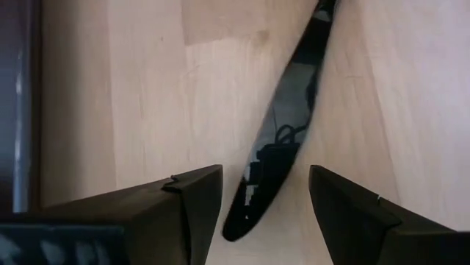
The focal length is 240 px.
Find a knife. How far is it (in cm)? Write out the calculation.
Pixel: (286, 122)
Edge pixels: (266, 114), (306, 129)
Apparent size = √((306 - 266)² + (129 - 114)²) = 43 px
Actual size ≈ 2.1 cm
Depth = focal length × actual size / apparent size = 240 × 2.1 / 43 = 11.7 cm
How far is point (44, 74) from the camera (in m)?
0.141
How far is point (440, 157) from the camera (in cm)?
10.6
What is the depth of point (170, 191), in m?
0.069
